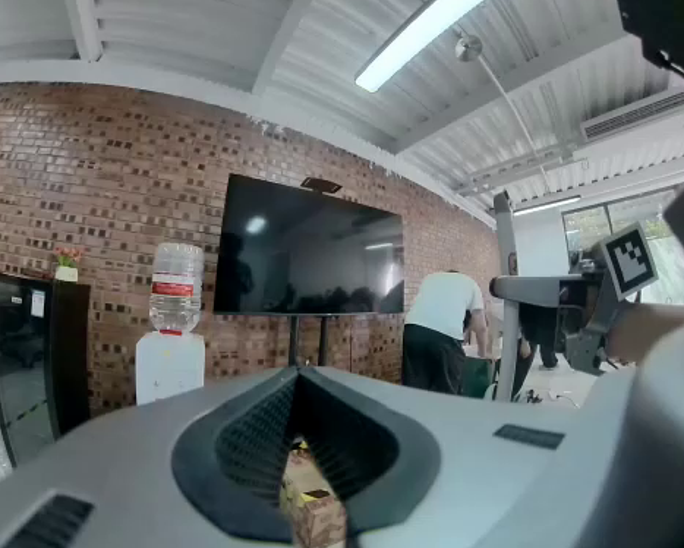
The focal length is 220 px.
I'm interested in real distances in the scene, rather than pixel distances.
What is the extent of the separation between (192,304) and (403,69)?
2425mm

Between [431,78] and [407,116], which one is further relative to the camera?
[407,116]

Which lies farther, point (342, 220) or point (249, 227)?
point (342, 220)

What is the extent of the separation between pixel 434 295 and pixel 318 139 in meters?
1.657

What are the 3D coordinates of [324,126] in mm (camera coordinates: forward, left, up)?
(1886, 128, 1439)

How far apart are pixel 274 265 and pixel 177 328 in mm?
576

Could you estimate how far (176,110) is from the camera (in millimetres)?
1065

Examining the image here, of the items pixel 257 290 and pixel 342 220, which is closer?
pixel 257 290

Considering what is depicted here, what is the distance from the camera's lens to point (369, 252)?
149.6cm

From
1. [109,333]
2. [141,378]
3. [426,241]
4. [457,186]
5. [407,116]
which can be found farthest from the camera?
[457,186]

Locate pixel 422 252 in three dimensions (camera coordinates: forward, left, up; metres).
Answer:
(2.685, -0.988, 0.247)

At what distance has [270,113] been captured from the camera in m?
1.540

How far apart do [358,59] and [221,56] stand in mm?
1175

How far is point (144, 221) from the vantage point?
3.254 feet

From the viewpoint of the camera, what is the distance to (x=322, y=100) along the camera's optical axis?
6.036 feet

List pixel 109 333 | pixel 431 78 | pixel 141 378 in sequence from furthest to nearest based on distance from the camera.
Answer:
pixel 431 78 → pixel 109 333 → pixel 141 378

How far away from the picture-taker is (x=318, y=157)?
1822 mm

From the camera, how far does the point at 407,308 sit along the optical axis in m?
2.439

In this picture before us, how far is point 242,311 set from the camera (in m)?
1.011

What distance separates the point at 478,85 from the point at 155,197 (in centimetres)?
295.4

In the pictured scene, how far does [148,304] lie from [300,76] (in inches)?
87.65

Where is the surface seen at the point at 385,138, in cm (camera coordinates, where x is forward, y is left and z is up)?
(250.7, -60.8, 168.4)

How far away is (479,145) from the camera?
2569mm
